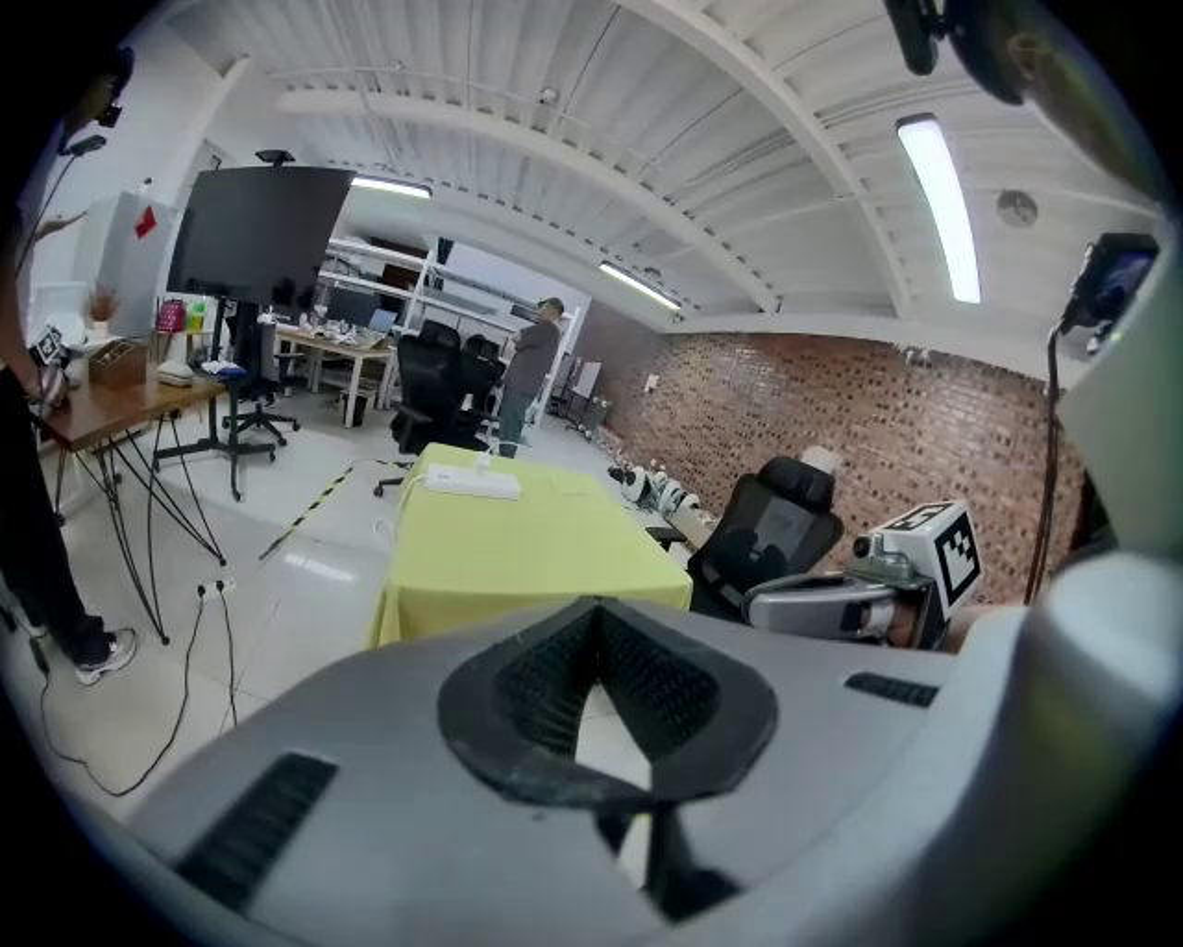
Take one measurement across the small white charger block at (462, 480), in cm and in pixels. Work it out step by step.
Physical size ≈ 21.3 cm
Edge pixels: (428, 476), (518, 487)
Size in pixels = sqrt((518 - 428)^2 + (487 - 476)^2) = 91 px
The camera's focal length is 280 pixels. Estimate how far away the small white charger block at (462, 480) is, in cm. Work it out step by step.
Distance from the camera = focal length * physical size / size in pixels = 280 * 21.3 / 91 = 65.5 cm
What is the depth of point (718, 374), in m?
3.30
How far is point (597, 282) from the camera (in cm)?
372.7
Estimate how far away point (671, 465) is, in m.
3.71
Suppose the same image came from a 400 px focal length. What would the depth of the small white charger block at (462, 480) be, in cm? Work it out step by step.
Distance from the camera = focal length * physical size / size in pixels = 400 * 21.3 / 91 = 93.6 cm
